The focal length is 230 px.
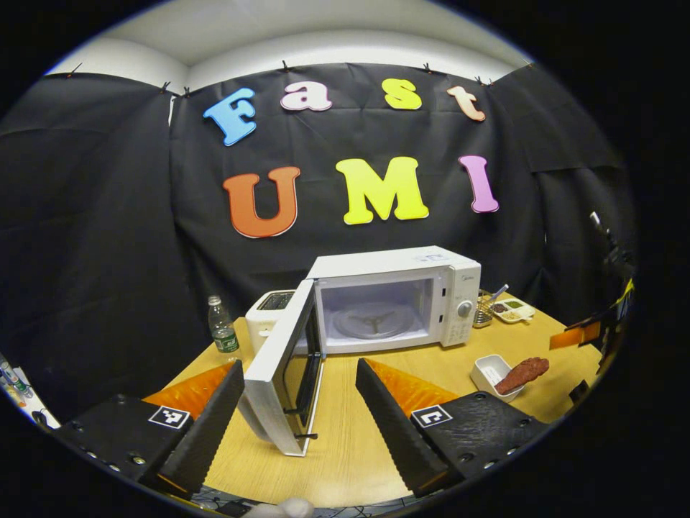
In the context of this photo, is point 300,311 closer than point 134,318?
Yes

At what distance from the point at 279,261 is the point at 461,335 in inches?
25.58

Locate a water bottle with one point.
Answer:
[221, 326]

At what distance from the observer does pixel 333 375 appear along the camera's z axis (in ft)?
1.444

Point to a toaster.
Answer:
(271, 309)

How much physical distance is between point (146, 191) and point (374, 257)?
813 mm

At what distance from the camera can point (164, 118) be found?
0.559m

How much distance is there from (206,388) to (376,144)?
96.8cm

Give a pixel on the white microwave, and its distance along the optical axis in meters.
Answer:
[394, 298], 0.690 meters

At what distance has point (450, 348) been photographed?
494 millimetres

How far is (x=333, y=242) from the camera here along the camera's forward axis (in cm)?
83.2

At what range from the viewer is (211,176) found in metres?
0.725

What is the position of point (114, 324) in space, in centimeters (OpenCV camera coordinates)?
(-70.3, 24.0, 41.2)

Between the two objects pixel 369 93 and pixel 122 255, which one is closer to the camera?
pixel 122 255

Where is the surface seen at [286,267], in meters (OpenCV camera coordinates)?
(-0.211, 0.037, 0.810)

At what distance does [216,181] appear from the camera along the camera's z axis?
73.5 cm

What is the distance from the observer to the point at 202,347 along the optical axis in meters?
0.752

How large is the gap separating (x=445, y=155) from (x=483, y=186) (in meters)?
0.223

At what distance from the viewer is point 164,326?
1.982 feet

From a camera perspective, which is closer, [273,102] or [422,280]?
[422,280]
